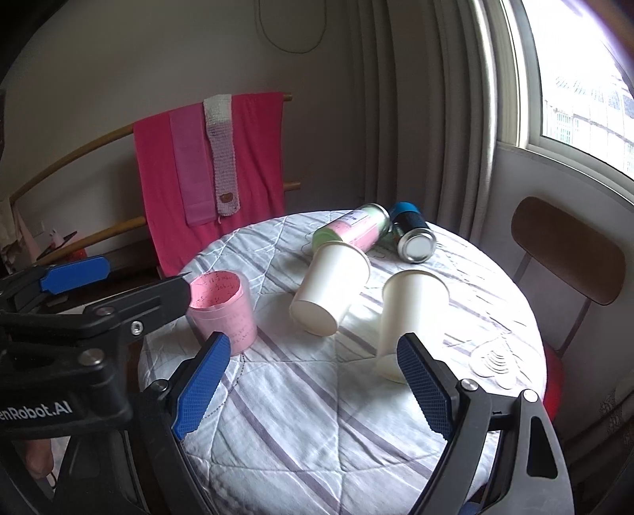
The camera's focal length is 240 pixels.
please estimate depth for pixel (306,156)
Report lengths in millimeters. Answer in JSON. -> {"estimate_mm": 1351}
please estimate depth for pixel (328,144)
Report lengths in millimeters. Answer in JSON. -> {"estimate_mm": 1351}
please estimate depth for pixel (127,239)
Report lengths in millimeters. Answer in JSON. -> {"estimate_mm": 1201}
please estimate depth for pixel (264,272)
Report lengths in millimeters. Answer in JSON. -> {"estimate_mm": 360}
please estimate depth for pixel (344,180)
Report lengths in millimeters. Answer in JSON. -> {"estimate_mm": 1496}
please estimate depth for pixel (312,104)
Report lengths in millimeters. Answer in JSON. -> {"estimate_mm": 1203}
